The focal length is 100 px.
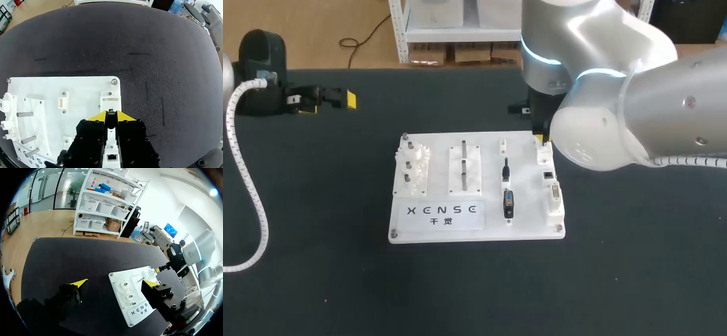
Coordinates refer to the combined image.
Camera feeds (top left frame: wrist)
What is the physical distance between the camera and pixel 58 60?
0.551ft

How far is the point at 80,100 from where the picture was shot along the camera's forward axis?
15.0cm

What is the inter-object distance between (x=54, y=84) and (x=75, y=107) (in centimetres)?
5.7

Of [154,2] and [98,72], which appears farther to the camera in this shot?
[154,2]

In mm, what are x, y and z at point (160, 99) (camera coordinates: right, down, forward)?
(91, 30, 162)

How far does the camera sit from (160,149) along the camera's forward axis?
14.4 centimetres

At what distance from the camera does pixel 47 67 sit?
0.540 ft

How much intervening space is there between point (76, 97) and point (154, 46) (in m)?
0.183

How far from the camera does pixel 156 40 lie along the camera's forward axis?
185mm

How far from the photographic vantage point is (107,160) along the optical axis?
11.6 centimetres

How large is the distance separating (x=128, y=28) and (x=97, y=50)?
88 millimetres

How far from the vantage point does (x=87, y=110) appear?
0.147 m

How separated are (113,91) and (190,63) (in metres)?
0.209

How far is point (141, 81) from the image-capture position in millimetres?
166

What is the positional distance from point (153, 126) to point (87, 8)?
0.321 metres

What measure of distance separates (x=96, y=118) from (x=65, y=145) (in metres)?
0.113

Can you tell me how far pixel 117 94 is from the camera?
0.495 feet

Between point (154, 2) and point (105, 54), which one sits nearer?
point (105, 54)

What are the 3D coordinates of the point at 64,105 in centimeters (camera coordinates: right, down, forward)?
(-7.4, 3.5, 13.7)

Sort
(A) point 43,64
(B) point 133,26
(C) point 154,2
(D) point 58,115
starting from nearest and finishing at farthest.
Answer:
(D) point 58,115 → (A) point 43,64 → (B) point 133,26 → (C) point 154,2

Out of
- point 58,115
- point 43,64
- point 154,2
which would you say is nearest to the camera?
point 58,115

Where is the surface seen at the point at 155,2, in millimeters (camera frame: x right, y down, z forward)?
(622, -1152, 884)

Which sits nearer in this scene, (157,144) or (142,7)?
(157,144)
